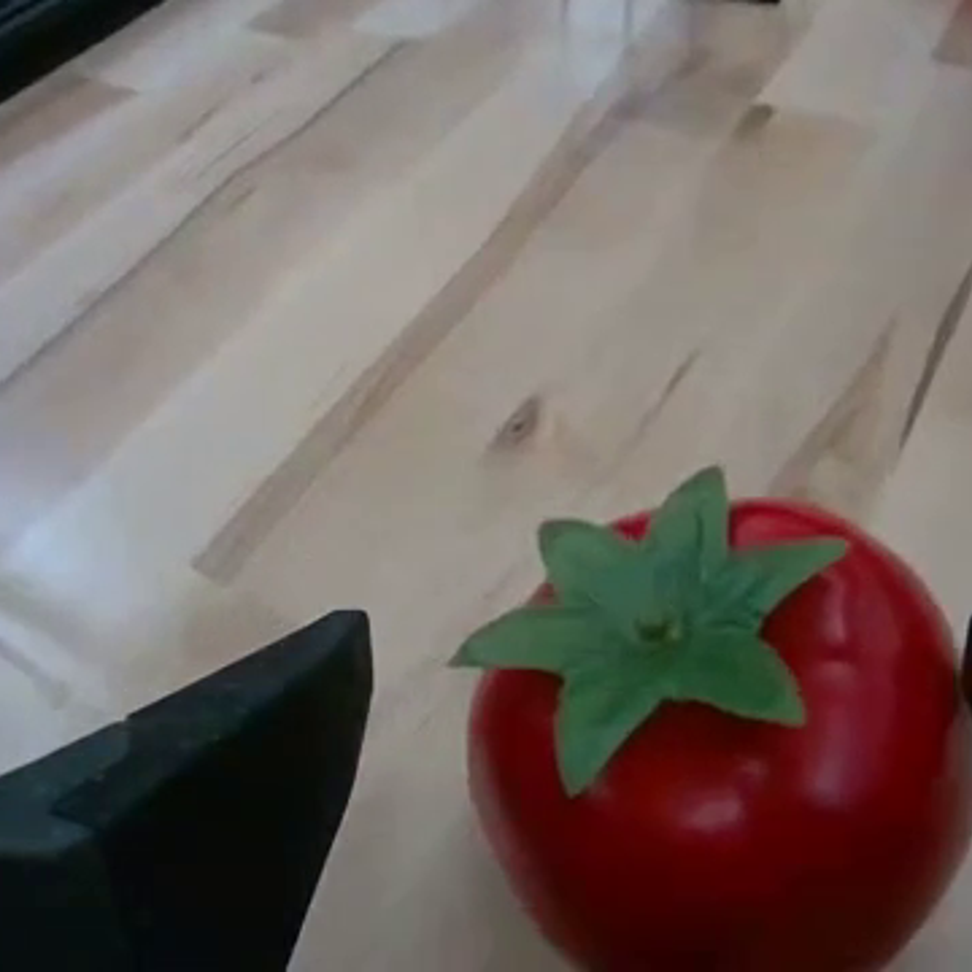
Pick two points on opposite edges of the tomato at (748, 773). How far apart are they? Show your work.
Physical size ~ 6.2 cm
Edge pixels: (535, 920), (949, 636)
Size in the image = sqrt((949 - 535)**2 + (920 - 636)**2) = 502 px
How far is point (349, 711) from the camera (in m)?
0.099
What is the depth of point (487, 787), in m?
0.109
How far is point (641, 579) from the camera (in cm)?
11.0
